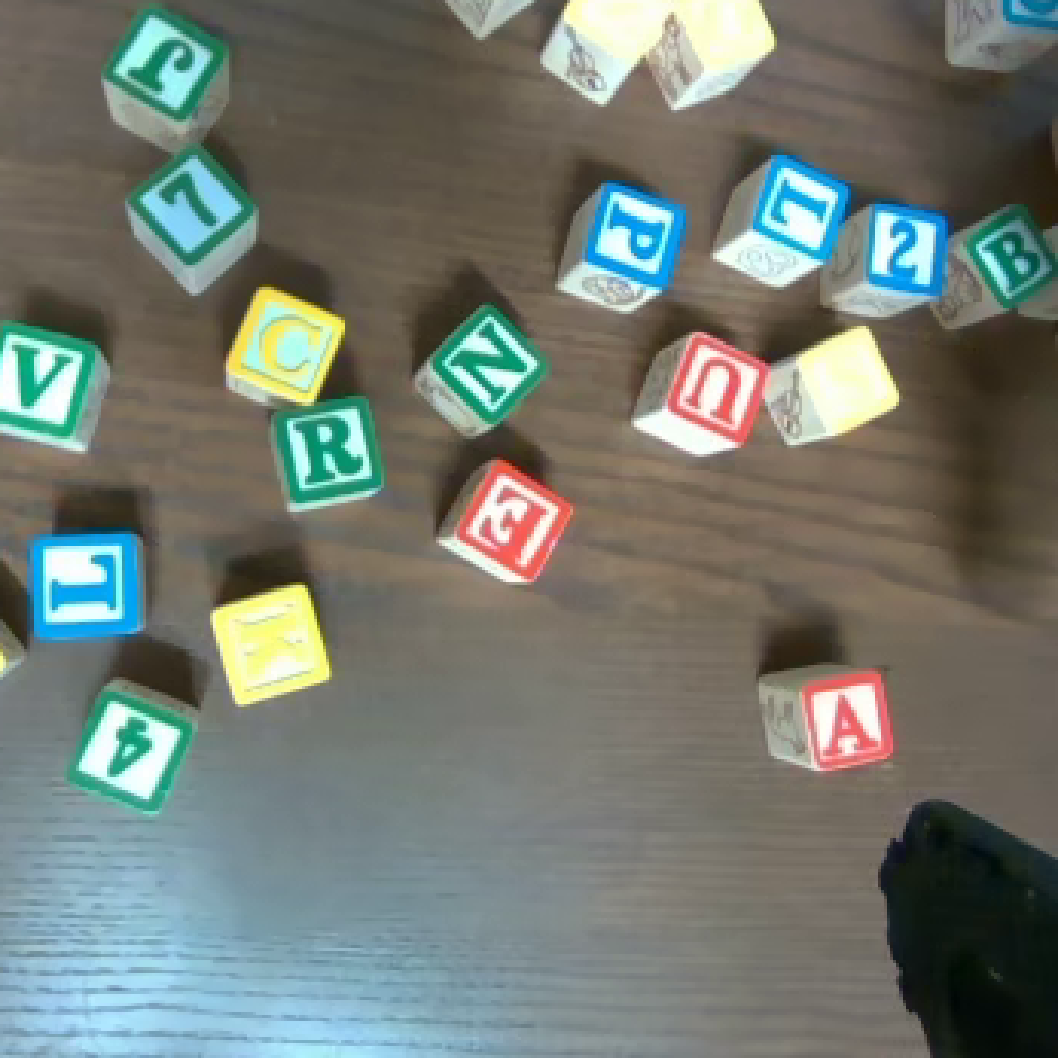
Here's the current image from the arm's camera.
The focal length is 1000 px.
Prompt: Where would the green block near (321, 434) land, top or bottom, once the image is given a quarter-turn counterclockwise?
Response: bottom

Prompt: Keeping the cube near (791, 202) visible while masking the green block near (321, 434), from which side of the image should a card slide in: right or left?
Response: left

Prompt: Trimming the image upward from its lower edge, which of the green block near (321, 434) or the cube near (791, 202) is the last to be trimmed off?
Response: the cube

